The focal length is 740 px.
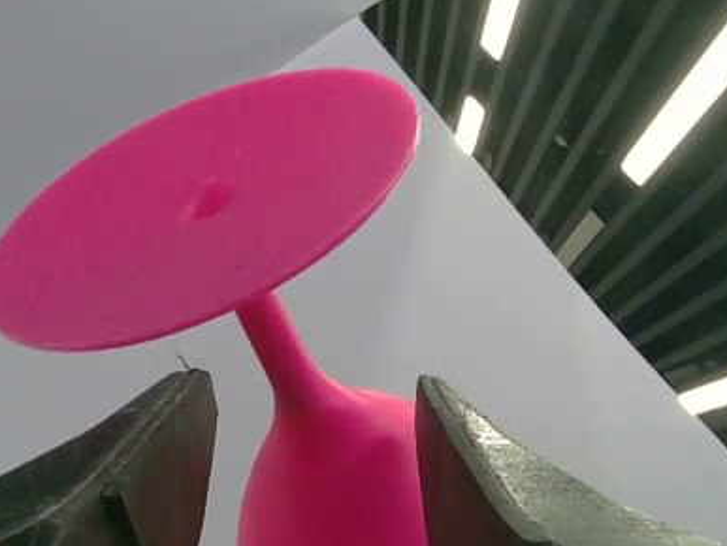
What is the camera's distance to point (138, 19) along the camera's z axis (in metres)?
0.762

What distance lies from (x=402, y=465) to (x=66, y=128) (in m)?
0.778

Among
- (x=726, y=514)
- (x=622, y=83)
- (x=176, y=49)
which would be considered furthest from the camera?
(x=622, y=83)

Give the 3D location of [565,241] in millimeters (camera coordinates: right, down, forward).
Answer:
(1017, -154, 3769)

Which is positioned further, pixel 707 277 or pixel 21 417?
pixel 707 277

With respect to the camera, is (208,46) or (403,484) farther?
(208,46)

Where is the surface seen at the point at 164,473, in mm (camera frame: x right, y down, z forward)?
(-30, 30, 109)

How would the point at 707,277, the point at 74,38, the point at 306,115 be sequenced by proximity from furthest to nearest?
the point at 707,277 → the point at 74,38 → the point at 306,115

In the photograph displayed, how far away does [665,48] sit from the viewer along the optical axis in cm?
246.4

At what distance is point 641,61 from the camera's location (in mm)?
2583

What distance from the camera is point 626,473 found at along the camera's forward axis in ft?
3.000

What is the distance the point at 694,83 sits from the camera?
2.382 m

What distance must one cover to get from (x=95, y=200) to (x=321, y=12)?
0.907 m

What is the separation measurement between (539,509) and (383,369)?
2.768ft

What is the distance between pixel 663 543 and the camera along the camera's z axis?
6.8 cm

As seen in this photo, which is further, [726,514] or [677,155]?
[677,155]

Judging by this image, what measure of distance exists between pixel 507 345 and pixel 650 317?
9.271 ft

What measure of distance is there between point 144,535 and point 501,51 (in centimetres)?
326.1

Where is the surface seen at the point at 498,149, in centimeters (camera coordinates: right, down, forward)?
(67.5, -61.9, 377.6)

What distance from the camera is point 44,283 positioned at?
10.6cm

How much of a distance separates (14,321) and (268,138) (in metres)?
0.048

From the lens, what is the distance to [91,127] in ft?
2.771

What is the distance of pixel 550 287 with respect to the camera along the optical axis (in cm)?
97.4
